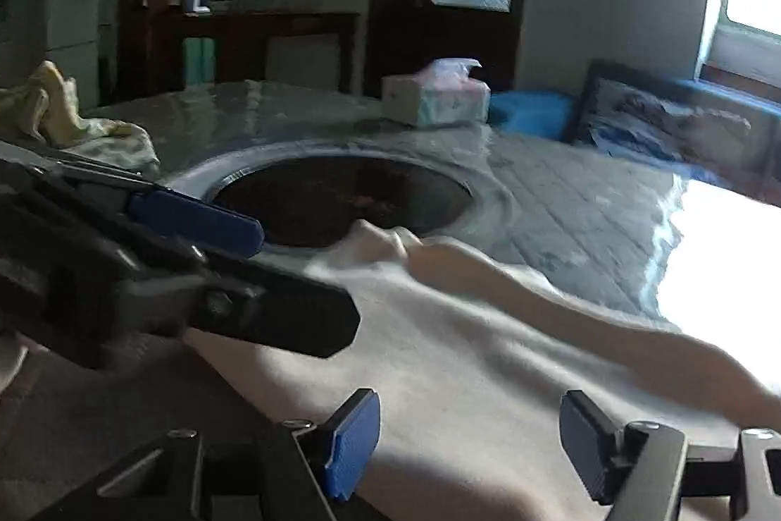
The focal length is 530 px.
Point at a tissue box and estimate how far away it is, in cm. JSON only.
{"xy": [412, 102], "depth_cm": 64.0}
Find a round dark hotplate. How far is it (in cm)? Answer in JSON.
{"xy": [306, 201], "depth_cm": 41.5}
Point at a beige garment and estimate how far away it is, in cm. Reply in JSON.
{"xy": [470, 350], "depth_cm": 22.8}
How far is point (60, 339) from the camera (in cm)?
6.6
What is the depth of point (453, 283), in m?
0.276
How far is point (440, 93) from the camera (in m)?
0.643
